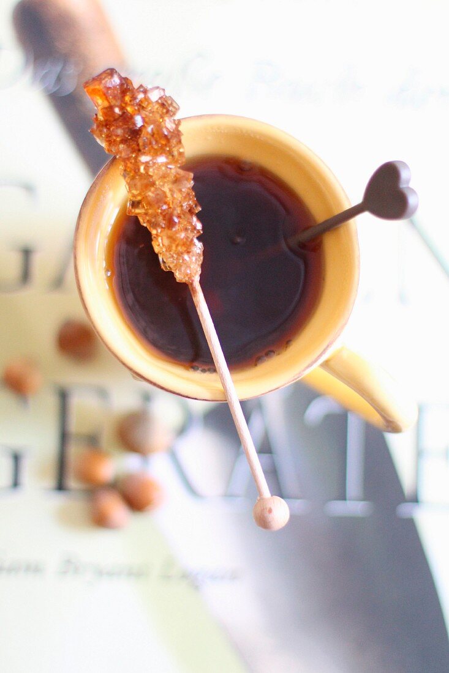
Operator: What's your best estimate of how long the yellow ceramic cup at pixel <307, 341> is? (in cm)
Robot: 11.4 centimeters
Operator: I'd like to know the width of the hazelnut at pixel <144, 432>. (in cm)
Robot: 1.9 centimeters
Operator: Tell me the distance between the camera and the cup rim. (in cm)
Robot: 26.8 centimeters
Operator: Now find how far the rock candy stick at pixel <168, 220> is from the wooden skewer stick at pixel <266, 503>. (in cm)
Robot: 8.6 centimeters
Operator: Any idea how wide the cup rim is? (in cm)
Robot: 8.2 centimeters
